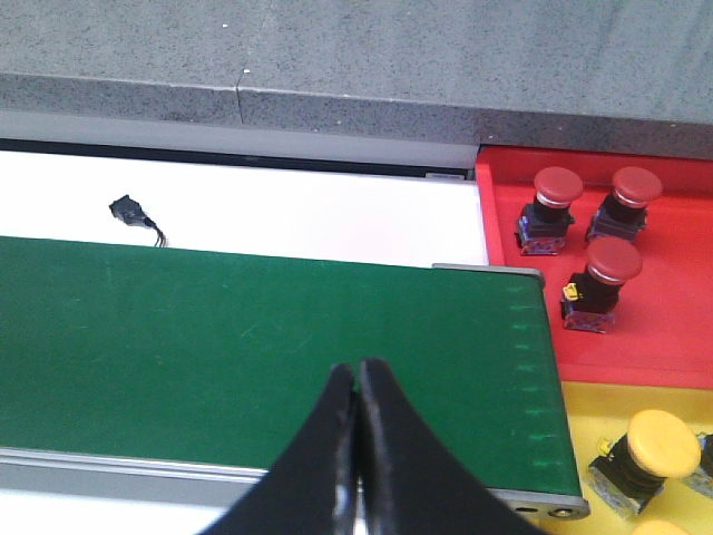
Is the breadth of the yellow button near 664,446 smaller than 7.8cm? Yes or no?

Yes

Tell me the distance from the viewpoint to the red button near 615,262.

38.7cm

